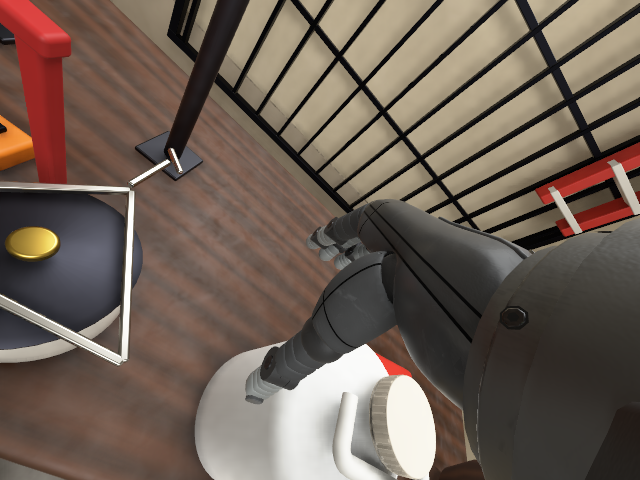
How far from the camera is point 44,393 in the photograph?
1.029 feet

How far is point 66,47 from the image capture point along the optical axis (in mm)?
232

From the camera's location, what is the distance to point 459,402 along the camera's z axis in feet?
0.17

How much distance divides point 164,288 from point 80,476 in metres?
0.25

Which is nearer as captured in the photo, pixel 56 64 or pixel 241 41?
pixel 56 64

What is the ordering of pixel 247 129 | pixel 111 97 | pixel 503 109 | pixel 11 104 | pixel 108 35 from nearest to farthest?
pixel 11 104
pixel 111 97
pixel 108 35
pixel 503 109
pixel 247 129

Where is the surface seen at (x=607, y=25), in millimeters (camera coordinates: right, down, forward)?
(1236, -922, 1050)

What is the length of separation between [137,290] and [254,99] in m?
1.73

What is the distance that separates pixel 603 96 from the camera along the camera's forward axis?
4.123ft

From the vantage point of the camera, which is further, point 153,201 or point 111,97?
point 111,97

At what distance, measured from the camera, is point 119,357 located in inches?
10.19

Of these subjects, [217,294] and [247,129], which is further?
[247,129]

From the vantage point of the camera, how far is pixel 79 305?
0.878 feet

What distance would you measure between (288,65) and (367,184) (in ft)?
3.17

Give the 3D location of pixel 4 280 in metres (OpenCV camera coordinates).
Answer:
(-0.309, 0.040, 0.239)

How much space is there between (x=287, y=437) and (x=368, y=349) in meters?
0.15

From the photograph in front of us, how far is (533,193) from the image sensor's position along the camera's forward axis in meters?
1.66

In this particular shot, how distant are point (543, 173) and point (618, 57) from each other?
1.958ft

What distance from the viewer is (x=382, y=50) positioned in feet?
4.55

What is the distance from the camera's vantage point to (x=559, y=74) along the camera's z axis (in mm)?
1172

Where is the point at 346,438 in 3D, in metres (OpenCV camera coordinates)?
(0.023, 0.173, 0.213)

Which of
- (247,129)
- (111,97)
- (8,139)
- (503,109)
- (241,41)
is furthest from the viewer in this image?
(247,129)

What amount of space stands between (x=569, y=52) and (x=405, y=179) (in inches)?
38.14
